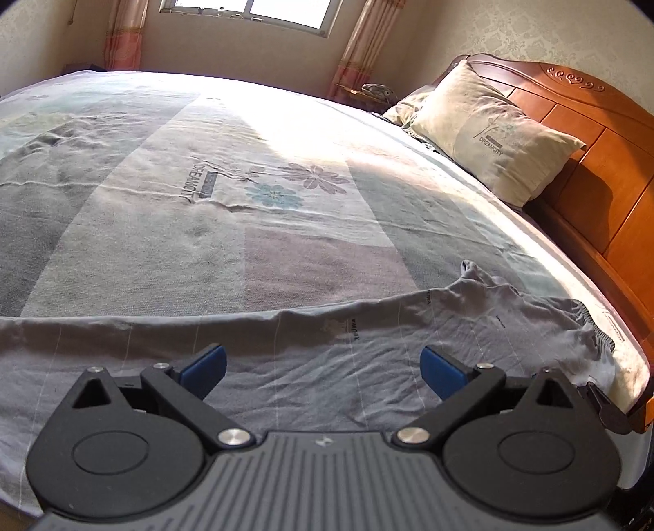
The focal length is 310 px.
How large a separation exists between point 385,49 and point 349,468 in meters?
2.748

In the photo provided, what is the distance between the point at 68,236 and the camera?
0.194 meters

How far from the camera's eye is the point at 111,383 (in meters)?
0.074

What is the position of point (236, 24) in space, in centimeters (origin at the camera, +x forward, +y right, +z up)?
(169.1, -68.0, 195.2)

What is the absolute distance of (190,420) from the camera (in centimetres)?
6.6

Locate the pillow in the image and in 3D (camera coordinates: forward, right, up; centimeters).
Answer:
(491, 135), at (82.0, 55.5, 46.3)

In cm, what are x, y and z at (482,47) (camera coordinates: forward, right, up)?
(125.4, 95.2, 136.8)

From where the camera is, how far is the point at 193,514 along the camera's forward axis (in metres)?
0.037

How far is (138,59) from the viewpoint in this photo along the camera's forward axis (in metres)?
1.580

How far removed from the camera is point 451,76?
97.5 cm

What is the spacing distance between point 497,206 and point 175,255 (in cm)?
80.5

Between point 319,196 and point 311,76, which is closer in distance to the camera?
point 319,196

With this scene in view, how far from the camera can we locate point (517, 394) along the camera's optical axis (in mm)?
80

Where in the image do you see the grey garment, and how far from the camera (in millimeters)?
(285, 347), 193 millimeters

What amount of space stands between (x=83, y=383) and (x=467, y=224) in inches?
22.79

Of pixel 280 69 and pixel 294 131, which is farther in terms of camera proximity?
pixel 280 69

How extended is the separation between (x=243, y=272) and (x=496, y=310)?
275 mm

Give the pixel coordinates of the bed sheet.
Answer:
(204,184)

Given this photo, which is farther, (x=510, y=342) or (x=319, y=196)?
(x=319, y=196)

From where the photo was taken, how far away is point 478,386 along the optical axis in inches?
3.18
